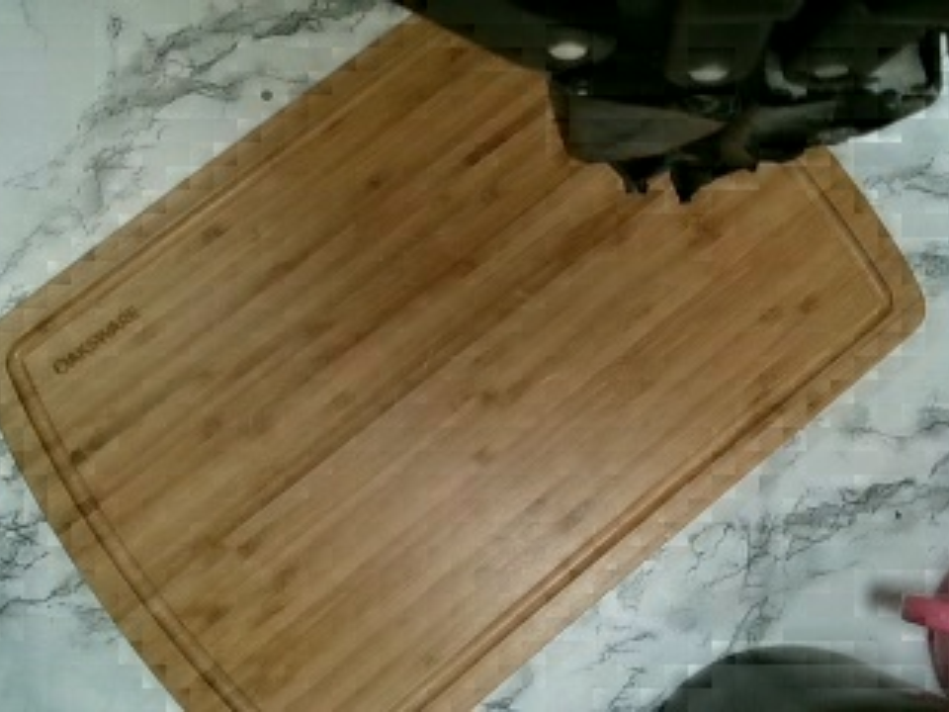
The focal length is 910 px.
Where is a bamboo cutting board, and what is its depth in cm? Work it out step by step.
Pixel: (452, 387)
Edges: (273, 121), (618, 581)
Span in pixels = sqrt((618 - 273)**2 + (581 - 121)**2) = 575 px
Physical span ~ 29.5 cm
Depth = focal length * physical span / span in pixels = 910 * 29.5 / 575 = 46.7 cm
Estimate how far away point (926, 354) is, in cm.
47.8
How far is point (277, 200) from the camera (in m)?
0.474
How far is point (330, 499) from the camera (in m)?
0.447
